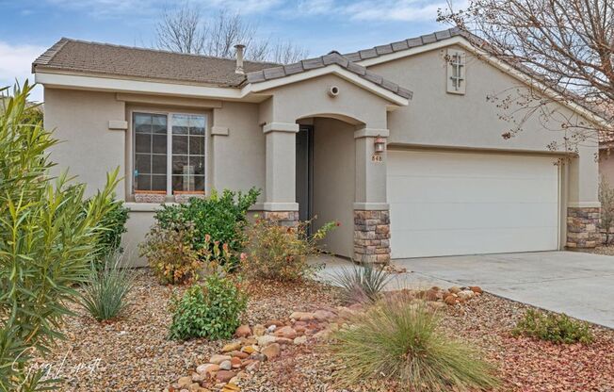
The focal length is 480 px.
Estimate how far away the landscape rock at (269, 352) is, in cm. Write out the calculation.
Endpoints: (261, 351), (280, 351)
True size ≈ 16.6 cm
Apparent size = 280 - 261 = 19 px
Distance = focal length × true size / apparent size = 480 × 16.6 / 19 = 419.4 cm
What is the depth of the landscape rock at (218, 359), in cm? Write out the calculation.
Endpoints: (209, 359), (229, 359)
True size ≈ 17.2 cm
Apparent size = 229 - 209 = 20 px
Distance = focal length × true size / apparent size = 480 × 17.2 / 20 = 412.8 cm
